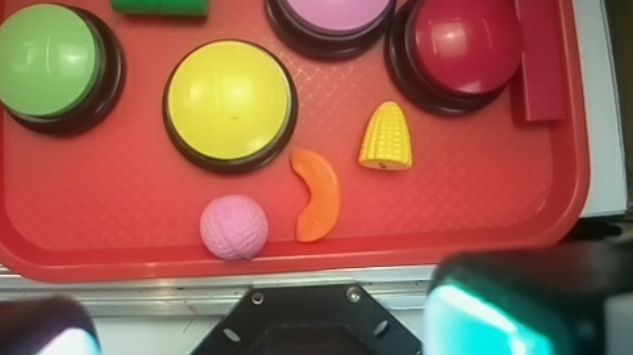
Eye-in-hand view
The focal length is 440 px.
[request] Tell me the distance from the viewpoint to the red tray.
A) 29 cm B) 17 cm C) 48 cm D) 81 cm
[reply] A)
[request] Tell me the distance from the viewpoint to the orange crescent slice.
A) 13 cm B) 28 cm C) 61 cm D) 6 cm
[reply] B)
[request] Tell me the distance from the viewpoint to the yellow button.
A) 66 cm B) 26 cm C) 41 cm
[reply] B)
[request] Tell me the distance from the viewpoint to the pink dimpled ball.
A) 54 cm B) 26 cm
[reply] B)
